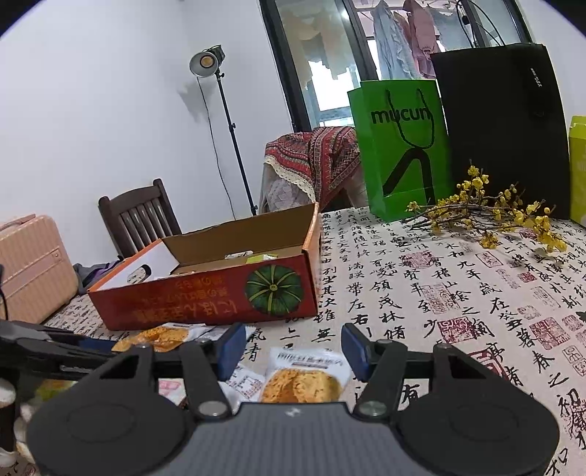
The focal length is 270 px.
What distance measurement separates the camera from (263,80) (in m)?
1.61

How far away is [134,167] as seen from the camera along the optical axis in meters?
1.04

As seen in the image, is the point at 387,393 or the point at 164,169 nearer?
the point at 387,393

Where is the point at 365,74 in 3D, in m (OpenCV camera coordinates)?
(0.520, -1.386, 1.588)

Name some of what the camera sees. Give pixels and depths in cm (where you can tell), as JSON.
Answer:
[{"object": "black bag", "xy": [502, 128], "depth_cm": 33.4}, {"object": "light stand", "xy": [226, 110], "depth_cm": 154.5}, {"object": "wooden chair", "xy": [139, 216], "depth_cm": 103.1}, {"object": "open orange-red cardboard box", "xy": [205, 300], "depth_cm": 28.8}, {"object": "yellow flowering branch", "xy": [487, 212], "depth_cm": 35.1}, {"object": "pink suitcase", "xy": [33, 264]}]

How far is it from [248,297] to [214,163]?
1.84 m

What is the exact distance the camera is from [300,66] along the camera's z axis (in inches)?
69.66

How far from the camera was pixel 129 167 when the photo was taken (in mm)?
1007

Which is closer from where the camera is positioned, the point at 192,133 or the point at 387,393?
the point at 387,393

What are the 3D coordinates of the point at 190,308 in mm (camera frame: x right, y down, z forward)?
(-119, 51, 296)

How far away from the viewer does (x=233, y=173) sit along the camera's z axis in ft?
5.72

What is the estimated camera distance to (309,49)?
6.778 feet

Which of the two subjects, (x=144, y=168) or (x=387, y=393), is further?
(x=144, y=168)

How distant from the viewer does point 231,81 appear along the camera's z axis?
5.005 feet

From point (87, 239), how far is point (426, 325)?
1025 mm

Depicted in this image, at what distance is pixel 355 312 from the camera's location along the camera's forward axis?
27.1cm

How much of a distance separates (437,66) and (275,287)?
1.683 feet

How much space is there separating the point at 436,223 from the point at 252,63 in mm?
1855
